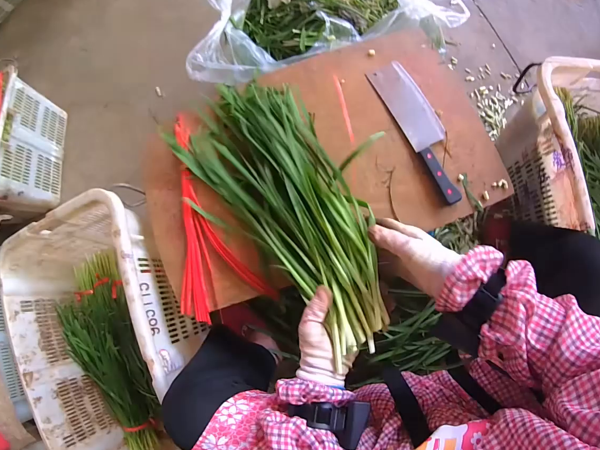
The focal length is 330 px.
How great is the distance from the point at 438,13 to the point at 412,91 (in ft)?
0.886

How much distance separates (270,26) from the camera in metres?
0.660

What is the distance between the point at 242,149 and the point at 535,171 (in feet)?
1.883

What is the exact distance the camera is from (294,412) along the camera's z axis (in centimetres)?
35.1

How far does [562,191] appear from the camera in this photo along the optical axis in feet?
1.478

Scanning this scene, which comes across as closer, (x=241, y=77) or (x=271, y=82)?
(x=271, y=82)

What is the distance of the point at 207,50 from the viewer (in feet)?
2.056

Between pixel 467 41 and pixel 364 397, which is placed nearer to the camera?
pixel 364 397

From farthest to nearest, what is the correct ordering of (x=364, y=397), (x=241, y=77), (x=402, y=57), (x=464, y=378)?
(x=241, y=77) → (x=402, y=57) → (x=364, y=397) → (x=464, y=378)

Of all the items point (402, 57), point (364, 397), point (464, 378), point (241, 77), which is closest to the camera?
point (464, 378)

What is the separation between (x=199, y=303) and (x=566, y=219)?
664mm

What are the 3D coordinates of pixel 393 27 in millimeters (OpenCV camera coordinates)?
(193, -413, 572)

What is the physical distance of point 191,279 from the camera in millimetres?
513

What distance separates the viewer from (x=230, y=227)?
1.702ft

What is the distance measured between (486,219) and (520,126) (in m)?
0.251

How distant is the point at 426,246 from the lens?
13.74 inches

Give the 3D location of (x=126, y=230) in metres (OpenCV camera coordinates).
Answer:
(-0.295, 0.010, 0.500)

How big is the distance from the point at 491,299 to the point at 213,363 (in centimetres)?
41.6

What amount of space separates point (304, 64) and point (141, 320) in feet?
1.723

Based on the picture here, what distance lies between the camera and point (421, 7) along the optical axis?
548 mm

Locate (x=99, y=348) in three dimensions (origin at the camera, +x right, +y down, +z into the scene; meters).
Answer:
(-0.526, 0.322, 0.691)

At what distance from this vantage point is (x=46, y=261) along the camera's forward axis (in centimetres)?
63.5

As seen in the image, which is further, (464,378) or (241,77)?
(241,77)
